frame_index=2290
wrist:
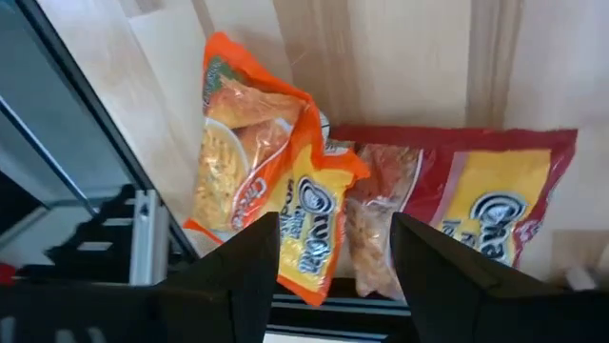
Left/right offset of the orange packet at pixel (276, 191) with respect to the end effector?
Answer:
Left: 2.7 centimeters
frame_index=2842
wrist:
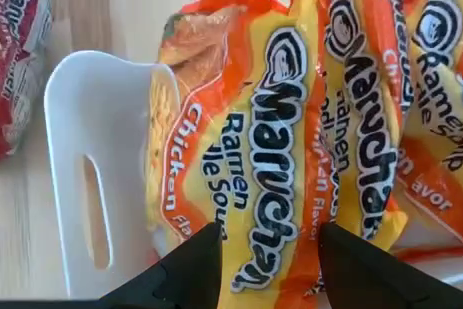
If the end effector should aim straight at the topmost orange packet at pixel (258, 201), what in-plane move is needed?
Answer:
Left: 0.5 centimeters; up: 1.5 centimeters
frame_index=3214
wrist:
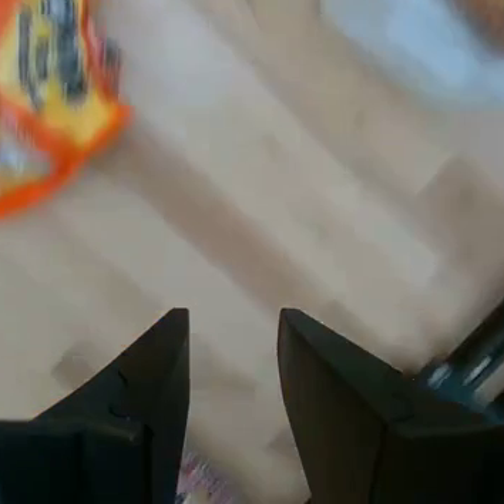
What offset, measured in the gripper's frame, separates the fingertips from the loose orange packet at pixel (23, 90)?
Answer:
Left: 10.2 centimeters; up: 5.1 centimeters; forward: 16.6 centimeters
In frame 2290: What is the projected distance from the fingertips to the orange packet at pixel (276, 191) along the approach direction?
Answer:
Approximately 5.0 centimeters
